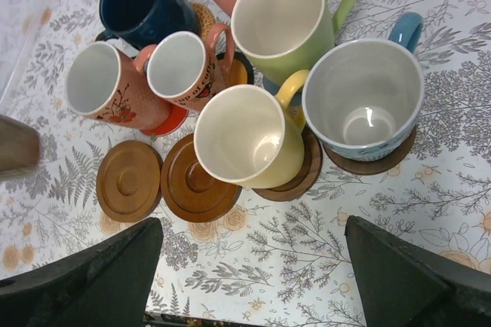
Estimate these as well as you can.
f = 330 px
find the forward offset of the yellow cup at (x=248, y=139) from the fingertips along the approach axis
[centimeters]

17.1

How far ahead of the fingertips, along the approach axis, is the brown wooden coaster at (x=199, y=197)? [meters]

0.152

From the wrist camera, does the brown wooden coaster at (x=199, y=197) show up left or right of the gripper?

left

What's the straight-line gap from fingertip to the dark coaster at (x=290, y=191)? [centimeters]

19.8

